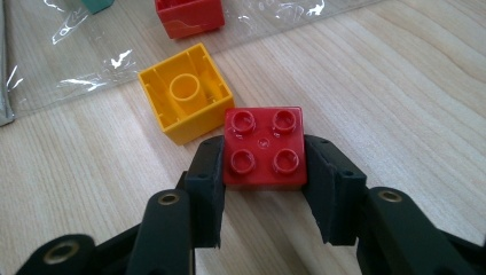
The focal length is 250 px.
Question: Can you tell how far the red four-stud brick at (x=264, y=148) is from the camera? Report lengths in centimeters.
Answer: It's 8.5 centimeters away.

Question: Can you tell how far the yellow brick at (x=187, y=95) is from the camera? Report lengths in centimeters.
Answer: It's 11.3 centimeters away.

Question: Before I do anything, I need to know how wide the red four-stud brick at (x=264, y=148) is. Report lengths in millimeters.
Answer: I'd say 27 millimeters.

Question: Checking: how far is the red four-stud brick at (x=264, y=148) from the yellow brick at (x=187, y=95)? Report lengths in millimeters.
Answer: I get 48 millimeters.

